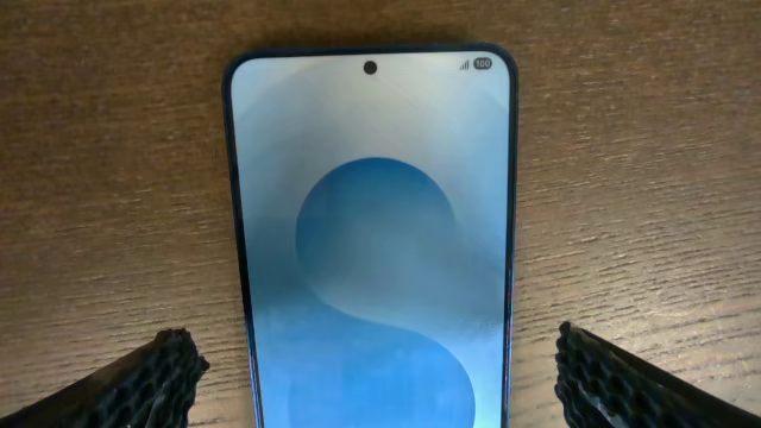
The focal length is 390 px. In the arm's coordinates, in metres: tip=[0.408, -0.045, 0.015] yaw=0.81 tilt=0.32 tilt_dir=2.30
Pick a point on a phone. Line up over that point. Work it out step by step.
Phone: pixel (371, 130)
Where the gripper would land: (376, 324)
Error right in the image ≈ -0.001 m
Error up in the image ≈ 0.054 m
Image right, in the arm's axes = (cos(yaw), sin(yaw)) = (cos(0.81), sin(0.81)) = (0.689, 0.724)
Image up, in the arm's axes = (-sin(yaw), cos(yaw)) = (-0.724, 0.689)
Move = error right × image right + error up × image up = -0.001 × (0.689, 0.724) + 0.054 × (-0.724, 0.689) = (-0.040, 0.036) m
Goal = tip + move = (0.408, -0.045) + (-0.040, 0.036) = (0.368, -0.009) m
Distance to move = √((-0.040)² + 0.036²) = 0.054 m
Lined up to begin with (within 0.02 m)? 0.054 ≥ 0.02, so no
